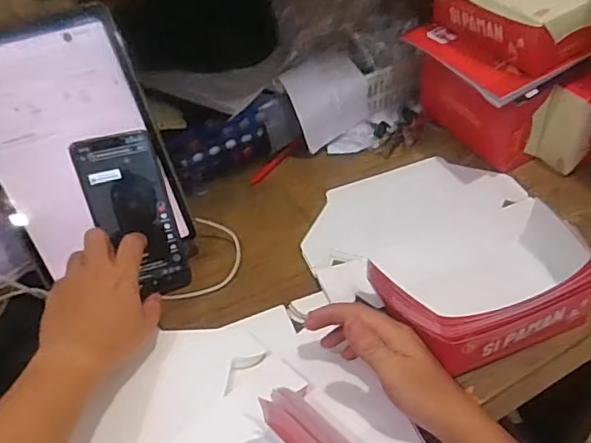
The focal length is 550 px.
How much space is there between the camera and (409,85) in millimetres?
796

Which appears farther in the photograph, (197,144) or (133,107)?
(197,144)

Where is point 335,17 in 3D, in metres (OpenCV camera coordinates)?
(0.057, -0.266, 0.758)

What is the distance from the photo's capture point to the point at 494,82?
65.1cm

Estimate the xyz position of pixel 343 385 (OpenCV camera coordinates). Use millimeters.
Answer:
(46, 157, 504)

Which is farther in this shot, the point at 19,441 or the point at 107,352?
the point at 107,352

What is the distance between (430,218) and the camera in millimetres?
656

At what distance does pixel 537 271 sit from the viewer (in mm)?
553

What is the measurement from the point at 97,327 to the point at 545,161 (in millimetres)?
563

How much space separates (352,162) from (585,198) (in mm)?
307

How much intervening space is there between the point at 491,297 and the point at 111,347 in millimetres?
373

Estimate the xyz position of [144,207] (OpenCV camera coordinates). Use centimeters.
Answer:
(-15.8, -1.2, 61.8)

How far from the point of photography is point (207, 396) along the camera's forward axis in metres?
0.51

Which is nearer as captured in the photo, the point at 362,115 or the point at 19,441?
the point at 19,441

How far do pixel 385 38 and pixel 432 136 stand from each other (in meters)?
0.15

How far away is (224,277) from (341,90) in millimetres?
310

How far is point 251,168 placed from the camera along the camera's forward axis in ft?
2.57

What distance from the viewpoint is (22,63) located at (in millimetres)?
579

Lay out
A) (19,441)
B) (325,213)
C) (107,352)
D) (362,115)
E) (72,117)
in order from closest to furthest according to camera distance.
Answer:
(19,441), (107,352), (72,117), (325,213), (362,115)

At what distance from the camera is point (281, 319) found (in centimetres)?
57.8

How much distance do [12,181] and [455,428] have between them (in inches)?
19.17

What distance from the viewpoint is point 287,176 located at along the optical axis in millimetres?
763

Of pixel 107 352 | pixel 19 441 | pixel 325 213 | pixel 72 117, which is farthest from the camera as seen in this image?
pixel 325 213
